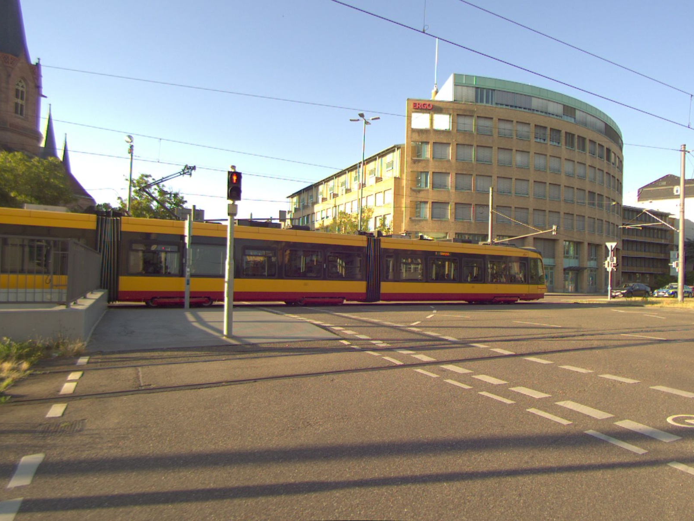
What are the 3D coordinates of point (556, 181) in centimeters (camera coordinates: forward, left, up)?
(5637, -2801, 1013)

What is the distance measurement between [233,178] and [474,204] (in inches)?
1886

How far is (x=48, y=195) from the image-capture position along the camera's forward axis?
56.4m

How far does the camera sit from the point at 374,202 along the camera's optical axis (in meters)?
66.1

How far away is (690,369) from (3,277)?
18.4m

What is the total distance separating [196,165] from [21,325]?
39.1 feet

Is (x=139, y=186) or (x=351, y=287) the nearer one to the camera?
(x=351, y=287)

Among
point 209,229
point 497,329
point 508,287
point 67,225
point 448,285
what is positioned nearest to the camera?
point 497,329

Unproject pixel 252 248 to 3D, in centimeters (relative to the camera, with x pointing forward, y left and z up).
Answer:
(1804, 396, 48)

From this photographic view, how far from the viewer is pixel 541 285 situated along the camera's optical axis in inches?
1037

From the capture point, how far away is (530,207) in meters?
54.5

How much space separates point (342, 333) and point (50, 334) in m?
5.27

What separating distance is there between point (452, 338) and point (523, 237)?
163 feet

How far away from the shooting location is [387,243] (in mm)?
21108

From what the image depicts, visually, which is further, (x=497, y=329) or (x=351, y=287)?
(x=351, y=287)

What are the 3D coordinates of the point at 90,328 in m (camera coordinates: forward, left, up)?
(8.46, 4.97, -1.28)

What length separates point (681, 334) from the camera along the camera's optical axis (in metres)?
10.6

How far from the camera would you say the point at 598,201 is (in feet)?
204

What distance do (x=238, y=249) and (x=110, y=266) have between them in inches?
220

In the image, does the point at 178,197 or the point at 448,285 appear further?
the point at 178,197

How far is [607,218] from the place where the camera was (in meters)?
64.5

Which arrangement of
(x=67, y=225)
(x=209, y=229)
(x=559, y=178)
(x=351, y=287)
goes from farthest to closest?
(x=559, y=178) → (x=351, y=287) → (x=209, y=229) → (x=67, y=225)

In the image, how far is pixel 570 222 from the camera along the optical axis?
57598mm
